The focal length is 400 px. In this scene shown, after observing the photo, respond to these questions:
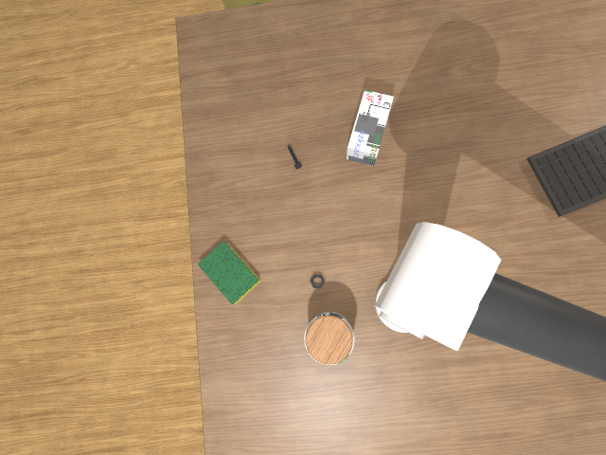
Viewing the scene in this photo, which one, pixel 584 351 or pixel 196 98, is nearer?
pixel 584 351

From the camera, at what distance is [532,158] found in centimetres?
79.9

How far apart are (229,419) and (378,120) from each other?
2.105ft

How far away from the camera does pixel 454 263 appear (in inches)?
12.87

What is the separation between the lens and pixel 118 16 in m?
2.059

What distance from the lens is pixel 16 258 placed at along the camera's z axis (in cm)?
186.9

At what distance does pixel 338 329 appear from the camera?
659 mm

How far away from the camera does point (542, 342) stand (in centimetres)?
35.7

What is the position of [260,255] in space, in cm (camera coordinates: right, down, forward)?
(-8.6, 5.7, 82.4)

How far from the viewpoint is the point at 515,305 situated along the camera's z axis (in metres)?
0.347

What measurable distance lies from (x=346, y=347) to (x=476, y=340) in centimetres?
28.0

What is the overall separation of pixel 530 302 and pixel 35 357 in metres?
2.047

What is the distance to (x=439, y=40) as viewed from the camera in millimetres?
876

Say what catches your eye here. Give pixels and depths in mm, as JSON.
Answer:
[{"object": "box", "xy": [369, 127], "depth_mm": 782}, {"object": "sponge", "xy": [229, 273], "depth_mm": 790}, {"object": "jar", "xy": [329, 338], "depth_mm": 657}]

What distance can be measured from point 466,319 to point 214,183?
0.643 meters

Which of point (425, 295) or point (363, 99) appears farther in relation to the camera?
point (363, 99)

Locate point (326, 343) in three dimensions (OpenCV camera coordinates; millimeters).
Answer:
(38, 189, 656)

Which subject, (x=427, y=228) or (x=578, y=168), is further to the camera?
(x=578, y=168)
